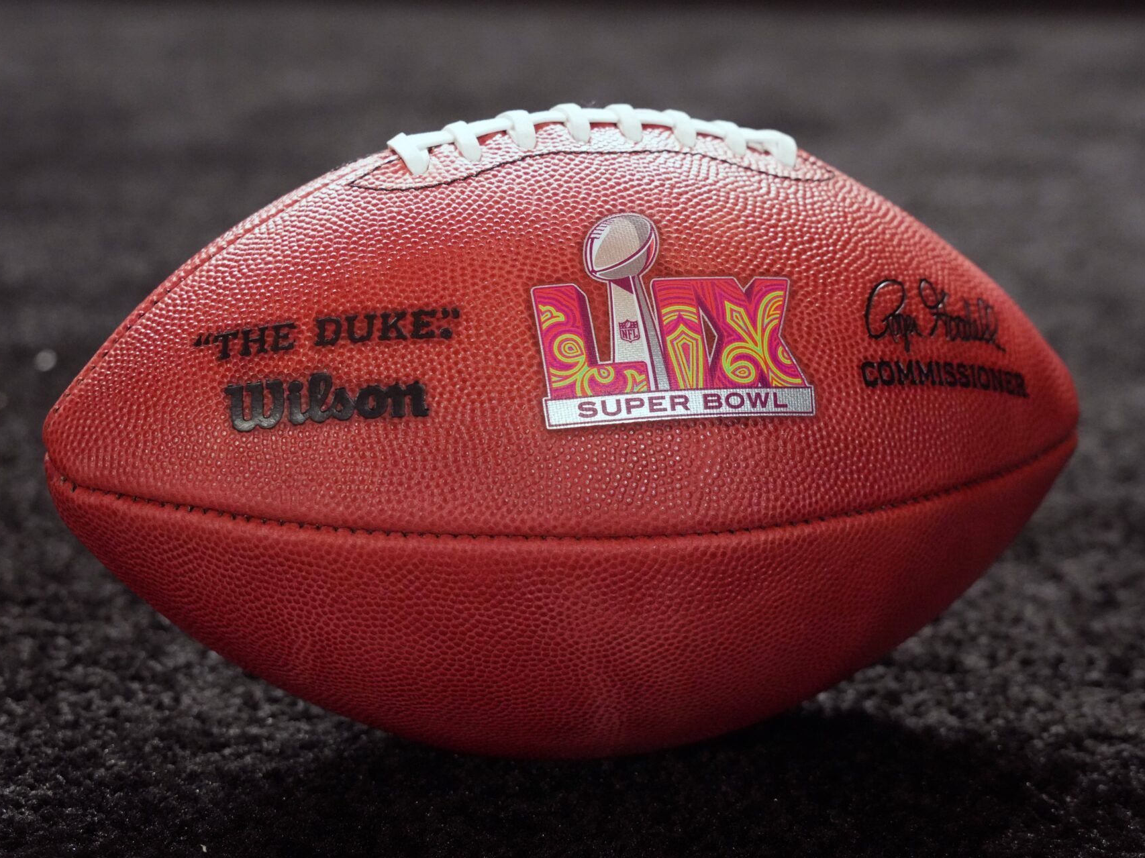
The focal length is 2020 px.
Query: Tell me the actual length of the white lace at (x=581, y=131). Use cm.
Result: 11.6 centimetres
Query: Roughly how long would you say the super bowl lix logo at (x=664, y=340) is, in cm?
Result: 7.6 centimetres
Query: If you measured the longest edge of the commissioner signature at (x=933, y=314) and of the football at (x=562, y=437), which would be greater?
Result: the football
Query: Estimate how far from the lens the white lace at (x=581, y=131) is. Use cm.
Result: 58.2 centimetres
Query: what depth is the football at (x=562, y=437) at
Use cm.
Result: 52.2 centimetres
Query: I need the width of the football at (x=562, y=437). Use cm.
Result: 17.2 centimetres
